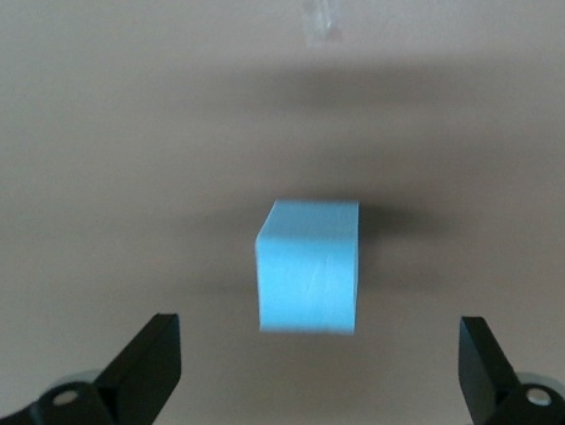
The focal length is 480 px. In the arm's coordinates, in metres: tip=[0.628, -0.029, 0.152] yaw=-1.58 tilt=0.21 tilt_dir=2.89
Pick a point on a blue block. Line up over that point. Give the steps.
Blue block: at (307, 239)
Going straight down, the gripper lands at: (347, 167)
Error right in the image ≈ -0.019 m
Error up in the image ≈ -0.015 m
Image right, in the arm's axes = (cos(yaw), sin(yaw)) = (cos(-1.58), sin(-1.58)) = (-0.009, -1.000)
Image up, in the arm's axes = (-sin(yaw), cos(yaw)) = (1.000, -0.009)
Move = error right · image right + error up · image up = -0.019 · (-0.009, -1.000) + (-0.015) · (1.000, -0.009) = (-0.015, 0.019) m
Target = tip + move = (0.628, -0.029) + (-0.015, 0.019) = (0.613, -0.010) m
Length of the move = √((-0.015)² + 0.019²) = 0.024 m
Lined up before the move (within 0.02 m)? 0.024 ≥ 0.02, so no
